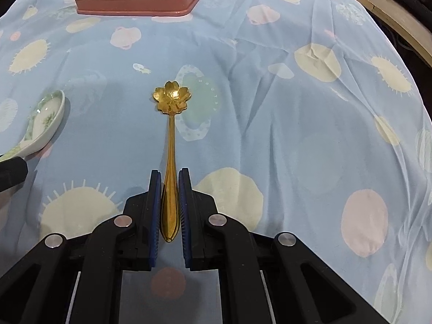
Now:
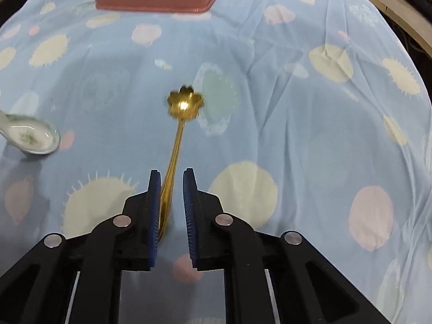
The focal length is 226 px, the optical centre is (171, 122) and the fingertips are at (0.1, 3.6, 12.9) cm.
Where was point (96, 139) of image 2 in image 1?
[72, 146]
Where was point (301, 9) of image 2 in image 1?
[285, 9]
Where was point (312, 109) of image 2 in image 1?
[298, 111]
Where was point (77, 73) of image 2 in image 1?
[55, 79]
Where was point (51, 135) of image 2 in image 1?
[28, 142]
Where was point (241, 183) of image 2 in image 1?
[224, 191]
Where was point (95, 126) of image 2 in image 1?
[72, 133]
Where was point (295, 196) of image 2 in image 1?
[282, 203]
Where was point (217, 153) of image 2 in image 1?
[197, 159]
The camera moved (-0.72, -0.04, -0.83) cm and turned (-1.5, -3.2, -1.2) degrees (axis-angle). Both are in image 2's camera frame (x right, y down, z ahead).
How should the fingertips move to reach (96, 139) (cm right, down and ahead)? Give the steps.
Same point in image 1: (72, 146)
Lens distortion: small
Corrected for the turn = (72, 146) rotated by (1.5, 3.2, 1.2) degrees = (87, 138)
Shift in x = 87 - 96 = -9 px, too small to triangulate
Depth ≈ 17.3 cm
Right of the camera ≈ -5.9 cm
Down from the camera ≈ 1.3 cm
Offset = (right, down, depth) - fingertips = (-5.9, 1.3, 17.3) - (0.1, 3.6, 12.9) = (-6.0, -2.3, 4.4) cm
If I closed now, would that point be between the fingertips? no
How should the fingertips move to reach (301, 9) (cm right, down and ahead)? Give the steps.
Same point in image 1: (285, 9)
Lens distortion: too large to triangulate
Depth ≈ 23.1 cm
Right of the camera ≈ 16.9 cm
Down from the camera ≈ -14.7 cm
Offset = (right, down, depth) - fingertips = (16.9, -14.7, 23.1) - (0.1, 3.6, 12.9) = (16.8, -18.3, 10.2) cm
If I closed now, would that point be between the fingertips? no
